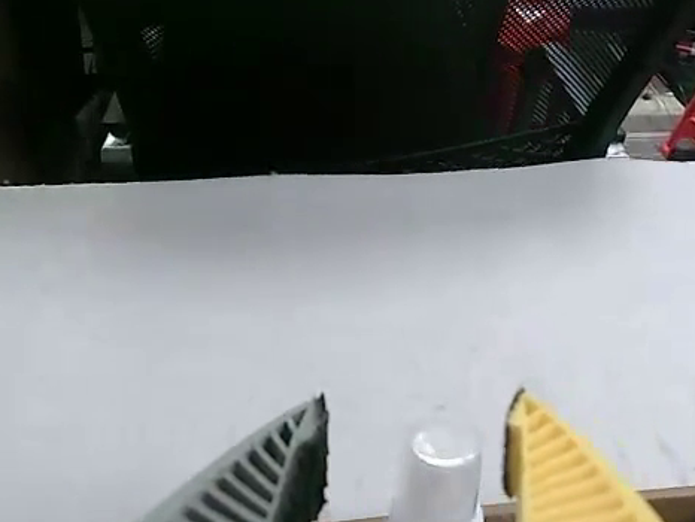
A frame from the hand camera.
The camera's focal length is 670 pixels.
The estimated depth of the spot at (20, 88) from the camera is 1456mm.
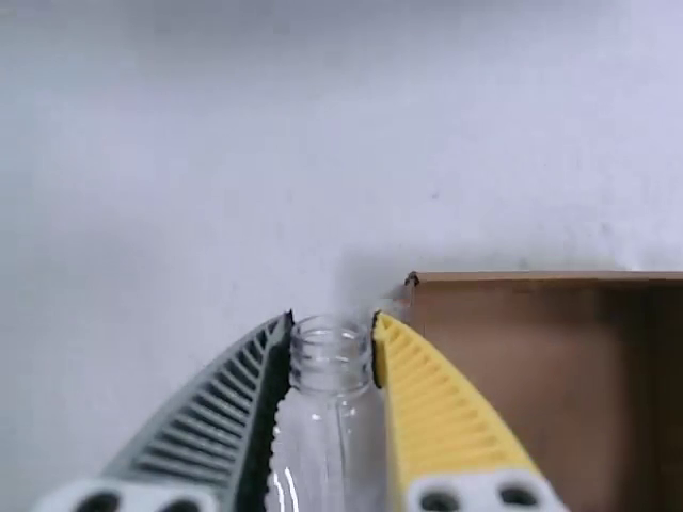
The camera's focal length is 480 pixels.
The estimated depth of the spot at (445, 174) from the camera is 308mm.
